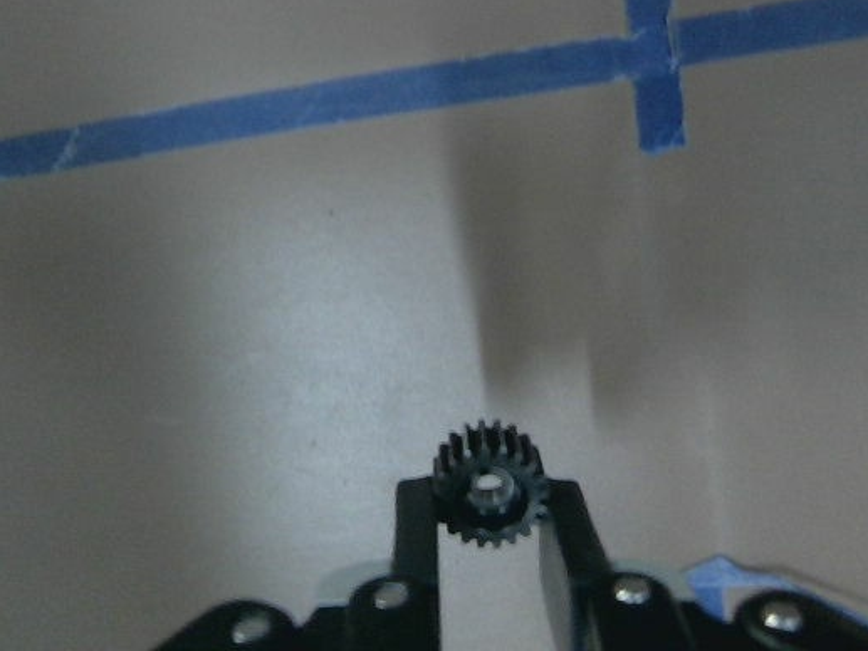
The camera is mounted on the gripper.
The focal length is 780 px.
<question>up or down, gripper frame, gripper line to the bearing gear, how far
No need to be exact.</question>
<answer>up by 0.01 metres</answer>
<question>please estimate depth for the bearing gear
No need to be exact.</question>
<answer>0.15 metres</answer>
